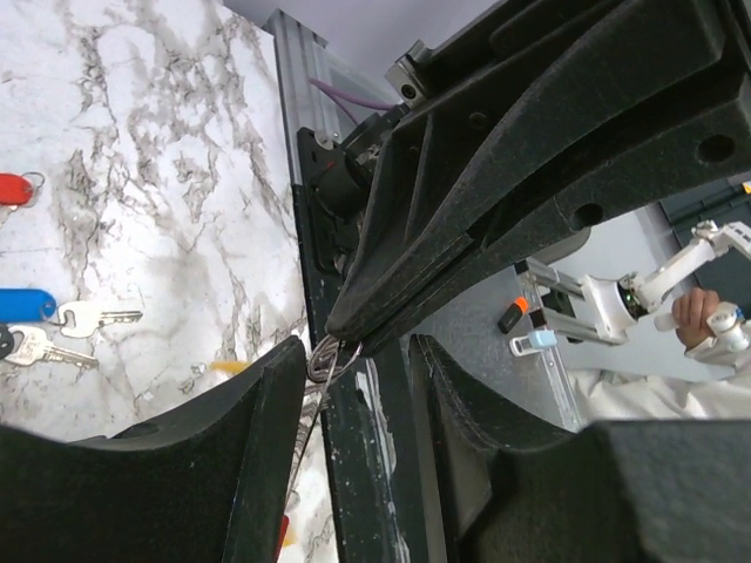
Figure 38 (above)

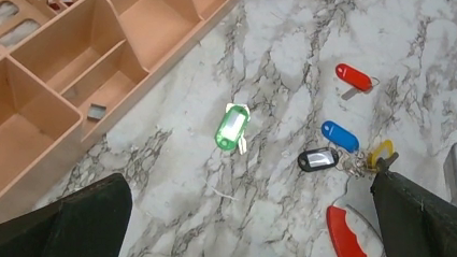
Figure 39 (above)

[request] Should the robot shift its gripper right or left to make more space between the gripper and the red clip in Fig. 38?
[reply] right
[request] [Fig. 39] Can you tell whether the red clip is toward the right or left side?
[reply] right
